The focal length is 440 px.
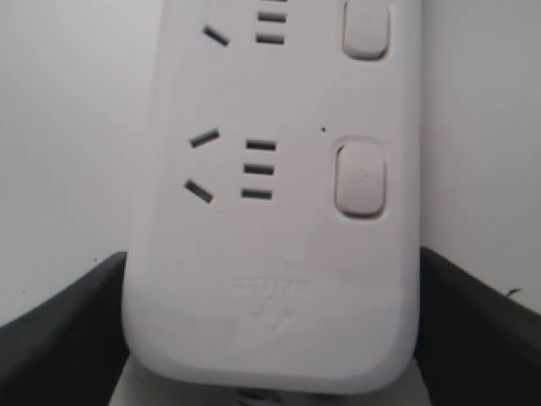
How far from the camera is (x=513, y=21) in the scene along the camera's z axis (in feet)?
0.51

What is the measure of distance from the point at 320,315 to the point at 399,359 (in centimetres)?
2.0

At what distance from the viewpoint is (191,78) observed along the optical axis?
0.368ft

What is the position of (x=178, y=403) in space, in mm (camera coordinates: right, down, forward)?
(-26, 57, 130)

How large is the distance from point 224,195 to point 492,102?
10.1 cm

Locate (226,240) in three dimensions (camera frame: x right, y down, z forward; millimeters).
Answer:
(-10, 9, 104)

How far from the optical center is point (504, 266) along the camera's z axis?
0.14m

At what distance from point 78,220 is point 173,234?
0.05 m

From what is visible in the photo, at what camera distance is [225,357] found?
10.0 centimetres

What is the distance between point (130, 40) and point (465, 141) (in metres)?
0.12

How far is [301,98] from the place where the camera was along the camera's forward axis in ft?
0.37

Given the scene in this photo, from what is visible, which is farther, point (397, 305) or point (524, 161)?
point (524, 161)

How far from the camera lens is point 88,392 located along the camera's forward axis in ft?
0.31

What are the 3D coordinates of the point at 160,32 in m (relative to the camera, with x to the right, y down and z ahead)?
(-0.029, -0.045, 0.116)

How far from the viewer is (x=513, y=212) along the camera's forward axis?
14.4cm

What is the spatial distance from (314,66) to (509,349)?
3.02 inches

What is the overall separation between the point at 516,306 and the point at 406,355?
0.088 feet

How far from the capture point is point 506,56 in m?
0.15

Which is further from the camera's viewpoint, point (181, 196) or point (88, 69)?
point (88, 69)

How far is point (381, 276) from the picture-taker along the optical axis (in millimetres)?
106
